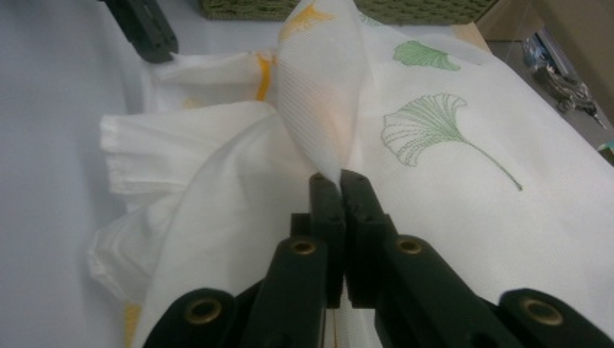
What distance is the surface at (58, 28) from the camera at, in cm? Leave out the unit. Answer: 23.7
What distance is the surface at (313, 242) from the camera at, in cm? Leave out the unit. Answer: 7.2
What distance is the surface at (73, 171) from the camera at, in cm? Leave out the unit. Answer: 20.4
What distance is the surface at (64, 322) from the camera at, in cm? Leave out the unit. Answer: 17.4
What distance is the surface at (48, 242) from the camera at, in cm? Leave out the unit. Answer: 18.5
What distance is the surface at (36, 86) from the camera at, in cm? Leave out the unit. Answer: 21.6
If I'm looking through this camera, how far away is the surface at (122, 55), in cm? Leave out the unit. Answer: 24.5
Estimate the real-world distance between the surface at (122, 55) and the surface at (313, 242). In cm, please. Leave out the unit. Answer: 25.1
